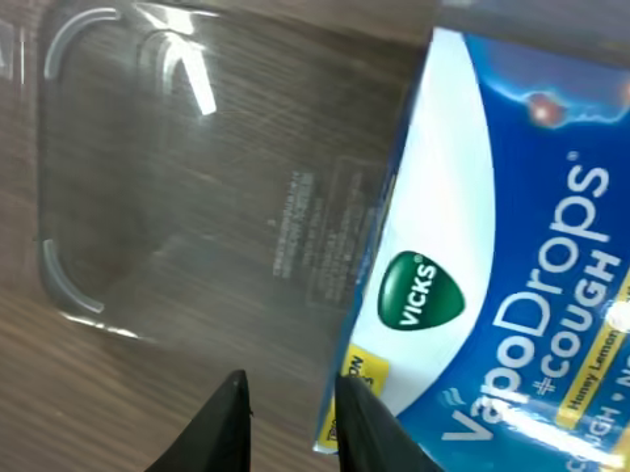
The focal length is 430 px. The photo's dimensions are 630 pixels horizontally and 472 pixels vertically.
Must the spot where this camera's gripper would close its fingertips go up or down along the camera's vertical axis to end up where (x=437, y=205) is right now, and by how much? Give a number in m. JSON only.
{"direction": "up", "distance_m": 0.041}

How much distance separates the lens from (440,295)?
0.317 ft

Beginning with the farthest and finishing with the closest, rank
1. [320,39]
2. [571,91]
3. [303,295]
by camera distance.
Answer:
[303,295] > [320,39] > [571,91]

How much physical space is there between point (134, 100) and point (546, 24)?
11.7 centimetres

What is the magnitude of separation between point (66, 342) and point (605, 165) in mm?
178

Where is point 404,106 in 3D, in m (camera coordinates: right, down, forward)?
(0.025, -0.036, 0.119)

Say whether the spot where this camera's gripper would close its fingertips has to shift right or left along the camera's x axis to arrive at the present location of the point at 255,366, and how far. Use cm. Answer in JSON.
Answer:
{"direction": "left", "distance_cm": 1.8}

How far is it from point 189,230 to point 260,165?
33mm

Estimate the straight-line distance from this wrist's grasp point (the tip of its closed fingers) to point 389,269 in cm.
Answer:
3.3

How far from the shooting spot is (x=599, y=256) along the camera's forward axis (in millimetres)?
90

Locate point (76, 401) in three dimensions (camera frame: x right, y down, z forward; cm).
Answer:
(-9.5, 6.7, 16.7)

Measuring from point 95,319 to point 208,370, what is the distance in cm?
4.6

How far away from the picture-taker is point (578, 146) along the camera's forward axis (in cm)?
8.6

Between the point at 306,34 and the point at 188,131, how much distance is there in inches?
1.78

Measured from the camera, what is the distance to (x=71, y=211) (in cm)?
14.2

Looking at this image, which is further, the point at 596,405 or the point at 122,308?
the point at 122,308

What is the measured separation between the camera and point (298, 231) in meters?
0.13

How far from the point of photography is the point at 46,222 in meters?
0.14

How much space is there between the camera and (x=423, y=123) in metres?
0.09

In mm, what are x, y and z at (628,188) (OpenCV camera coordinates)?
(63, -10, 86)

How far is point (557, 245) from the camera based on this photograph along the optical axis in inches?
3.56

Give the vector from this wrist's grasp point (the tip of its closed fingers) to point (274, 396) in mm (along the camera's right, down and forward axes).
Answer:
(-12, 23, 58)

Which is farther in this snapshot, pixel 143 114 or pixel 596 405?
pixel 143 114

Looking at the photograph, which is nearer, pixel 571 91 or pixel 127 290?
pixel 571 91

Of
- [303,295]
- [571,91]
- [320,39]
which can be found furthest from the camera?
[303,295]

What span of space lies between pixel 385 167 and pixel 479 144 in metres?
0.04

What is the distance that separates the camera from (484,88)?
0.280 feet
